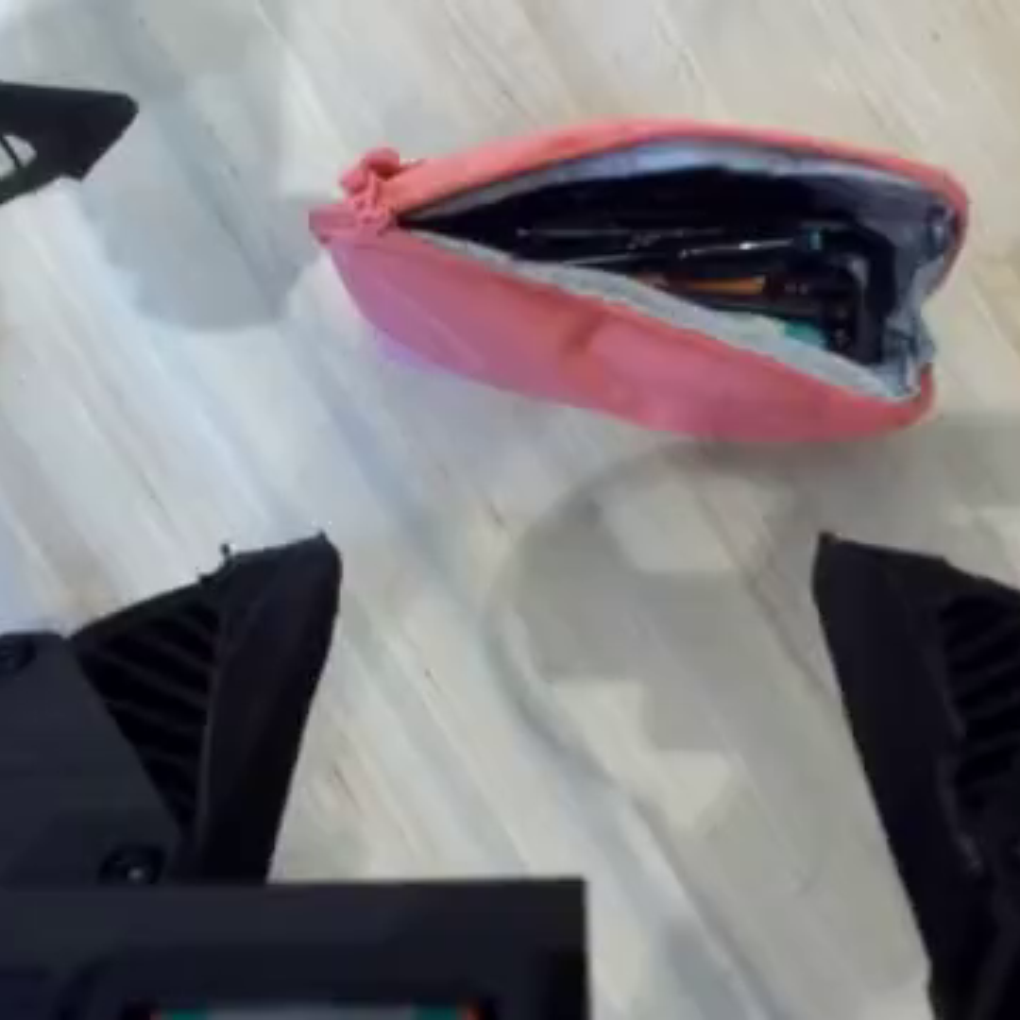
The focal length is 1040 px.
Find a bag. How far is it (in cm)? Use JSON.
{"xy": [757, 330], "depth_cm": 33.6}
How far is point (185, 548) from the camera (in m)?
0.46
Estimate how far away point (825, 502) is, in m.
0.42
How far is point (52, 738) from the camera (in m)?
0.13
